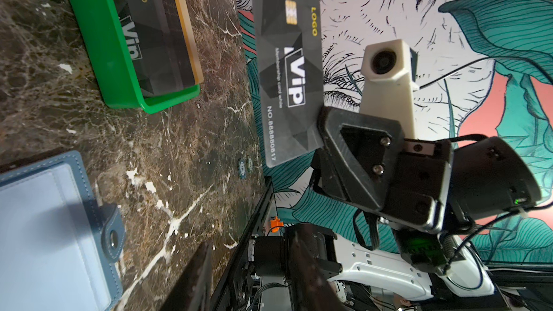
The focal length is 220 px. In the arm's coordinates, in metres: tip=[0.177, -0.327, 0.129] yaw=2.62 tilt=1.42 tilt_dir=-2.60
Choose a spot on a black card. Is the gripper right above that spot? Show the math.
Black card: pixel (286, 12)
Where the gripper would land: (56, 260)
Gap right in the picture ≈ -0.032 m, ignoring height (the point only appears right of the landing spot because of the viewpoint)
Gap up in the picture ≈ 0.100 m
Picture right, in the arm's axes = (cos(yaw), sin(yaw)) = (cos(2.62), sin(2.62)) = (-0.867, 0.498)
Picture up, in the arm's axes = (-sin(yaw), cos(yaw)) = (-0.498, -0.867)
Move = gap right × picture right + gap up × picture up = -0.032 × (-0.867, 0.498) + 0.100 × (-0.498, -0.867) = (-0.022, -0.103) m
New position = tip + move = (0.177, -0.327) + (-0.022, -0.103) = (0.155, -0.430) m
Length of the move = √((-0.022)² + (-0.103)²) = 0.105 m
Lined up (within 0.02 m)? 0.105 ≥ 0.02, so no
